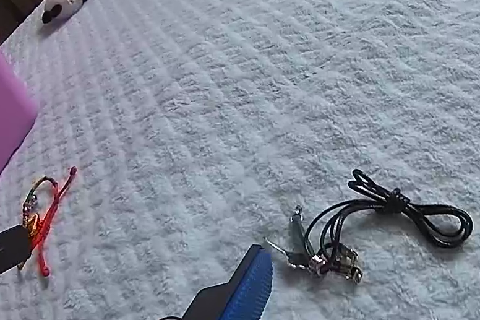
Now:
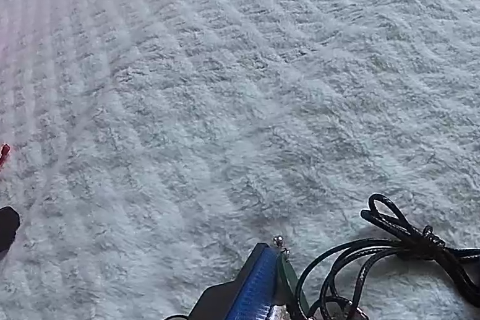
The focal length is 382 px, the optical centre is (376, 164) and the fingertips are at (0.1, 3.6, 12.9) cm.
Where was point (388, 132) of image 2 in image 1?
[370, 128]
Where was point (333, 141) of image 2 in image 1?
[330, 137]
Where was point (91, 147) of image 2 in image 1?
[152, 160]
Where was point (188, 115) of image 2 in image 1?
[225, 131]
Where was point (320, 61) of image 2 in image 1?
[318, 81]
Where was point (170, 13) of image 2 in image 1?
[199, 52]
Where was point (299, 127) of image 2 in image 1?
[304, 129]
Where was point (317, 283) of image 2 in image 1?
[320, 232]
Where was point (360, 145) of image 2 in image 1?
[350, 139]
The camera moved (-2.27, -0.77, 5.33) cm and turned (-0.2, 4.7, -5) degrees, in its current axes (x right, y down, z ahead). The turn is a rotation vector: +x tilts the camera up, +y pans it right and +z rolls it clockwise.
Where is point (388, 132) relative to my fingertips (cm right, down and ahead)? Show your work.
Match in image 1: (370, 128)
Lens distortion: small
Corrected for the turn = (370, 128) rotated by (0.2, -4.7, 5) degrees = (342, 125)
Parallax in x = 342 - 388 = -46 px
Pixels from centre = 342 - 376 = -34 px
Depth = (focal length * move right - pixels from centre * move ahead) / parallax = (382 * (-2.27) - (-34) * 5.33) / (-46) = (-867.14 - (-181.22)) / (-46) = -685.92 / (-46) = 14.9 cm
Right of the camera = (x - centre x) * depth / focal length = (388 - 376) * 14.9 / 382 = 0.5 cm
Down from the camera = (y - centre y) * depth / focal length = (132 - 164) * 14.9 / 382 = -1.2 cm
Offset = (right, down, depth) - fingertips = (0.5, -1.2, 14.9) - (0.1, 3.6, 12.9) = (0.4, -4.8, 2.0) cm
Between the fingers? no
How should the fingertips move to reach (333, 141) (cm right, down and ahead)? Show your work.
Match in image 1: (330, 137)
Lens distortion: small
Corrected for the turn = (330, 137) rotated by (0.2, -4.7, 5) degrees = (300, 130)
Parallax in x = 300 - 333 = -33 px
Pixels from centre = 300 - 376 = -76 px
Depth = (focal length * move right - pixels from centre * move ahead) / parallax = (382 * (-2.27) - (-76) * 5.33) / (-33) = (-867.14 - (-405.08)) / (-33) = -462.06 / (-33) = 14.0 cm
Right of the camera = (x - centre x) * depth / focal length = (333 - 376) * 14.0 / 382 = -1.6 cm
Down from the camera = (y - centre y) * depth / focal length = (141 - 164) * 14.0 / 382 = -0.8 cm
Offset = (right, down, depth) - fingertips = (-1.6, -0.8, 14.0) - (0.1, 3.6, 12.9) = (-1.7, -4.4, 1.1) cm
Between the fingers? no
